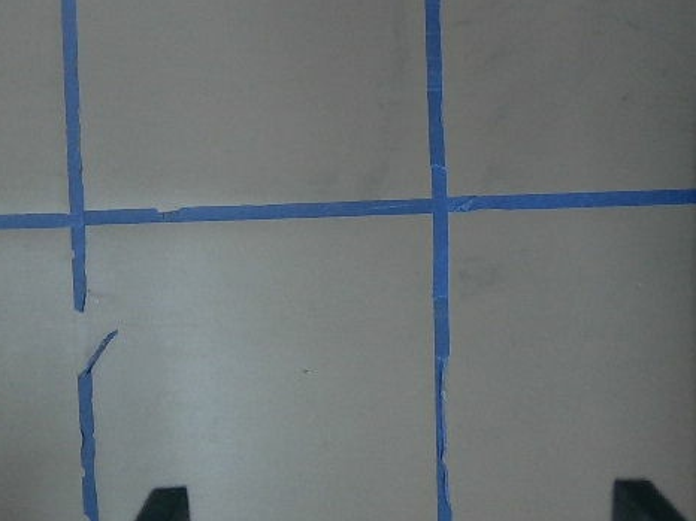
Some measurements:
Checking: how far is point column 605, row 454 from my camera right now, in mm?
Depth: 476 millimetres.
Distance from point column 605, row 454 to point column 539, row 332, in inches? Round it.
My estimate is 4 inches.
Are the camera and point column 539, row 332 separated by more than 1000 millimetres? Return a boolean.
false
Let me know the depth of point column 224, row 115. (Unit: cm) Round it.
Depth: 46 centimetres.
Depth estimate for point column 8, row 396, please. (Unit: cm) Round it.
It's about 48 centimetres away.
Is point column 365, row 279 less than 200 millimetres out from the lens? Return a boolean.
false
